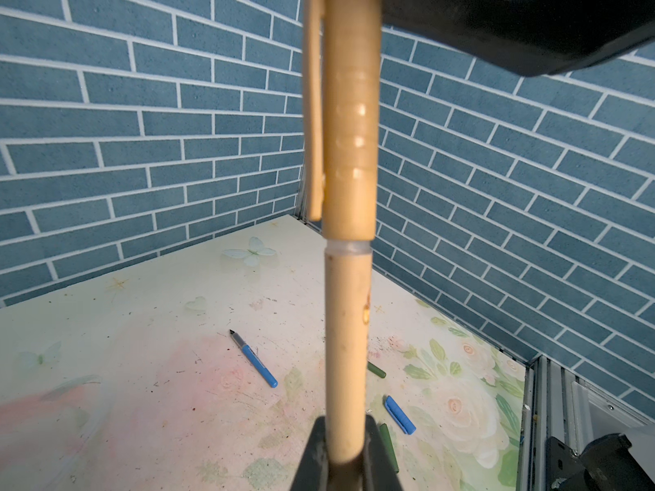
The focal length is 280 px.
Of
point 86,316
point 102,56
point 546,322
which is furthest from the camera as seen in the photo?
point 546,322

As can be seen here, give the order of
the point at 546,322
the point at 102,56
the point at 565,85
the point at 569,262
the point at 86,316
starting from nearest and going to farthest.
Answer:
1. the point at 102,56
2. the point at 86,316
3. the point at 565,85
4. the point at 569,262
5. the point at 546,322

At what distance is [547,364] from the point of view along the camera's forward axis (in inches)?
22.52

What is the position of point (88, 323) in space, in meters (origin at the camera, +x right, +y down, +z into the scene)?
(-0.356, 0.110, 0.424)

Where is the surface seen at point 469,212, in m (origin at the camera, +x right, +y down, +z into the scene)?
(0.319, -0.065, 0.607)

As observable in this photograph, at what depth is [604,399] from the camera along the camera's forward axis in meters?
0.527

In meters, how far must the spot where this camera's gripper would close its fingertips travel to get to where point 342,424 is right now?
0.025

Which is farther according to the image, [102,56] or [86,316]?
[86,316]

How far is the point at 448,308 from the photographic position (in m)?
0.699

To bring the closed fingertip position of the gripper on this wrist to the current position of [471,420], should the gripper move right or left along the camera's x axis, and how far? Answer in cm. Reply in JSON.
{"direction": "right", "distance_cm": 23.8}

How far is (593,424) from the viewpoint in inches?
18.46

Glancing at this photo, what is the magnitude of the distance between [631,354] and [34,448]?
936 mm

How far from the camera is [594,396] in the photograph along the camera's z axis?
53.0 centimetres

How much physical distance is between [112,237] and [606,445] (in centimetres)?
76.3

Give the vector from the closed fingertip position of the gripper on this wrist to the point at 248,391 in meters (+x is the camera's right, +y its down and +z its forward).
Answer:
(-0.118, 0.140, 0.302)

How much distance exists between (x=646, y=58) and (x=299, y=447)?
717mm

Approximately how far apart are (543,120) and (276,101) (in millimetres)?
530

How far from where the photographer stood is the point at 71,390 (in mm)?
348

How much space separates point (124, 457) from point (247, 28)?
0.626 meters

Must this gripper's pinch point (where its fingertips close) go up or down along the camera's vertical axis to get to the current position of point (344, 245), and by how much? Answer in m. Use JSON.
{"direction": "up", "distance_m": 0.058}

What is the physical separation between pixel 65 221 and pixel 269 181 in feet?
1.317

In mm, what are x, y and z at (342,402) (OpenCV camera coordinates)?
(4, 38, 68)

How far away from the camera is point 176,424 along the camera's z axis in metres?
0.339

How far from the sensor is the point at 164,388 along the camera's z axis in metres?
0.371

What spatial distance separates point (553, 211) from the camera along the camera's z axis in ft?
1.683

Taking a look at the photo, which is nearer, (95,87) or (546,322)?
(95,87)

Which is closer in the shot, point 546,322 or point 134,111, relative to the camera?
point 134,111
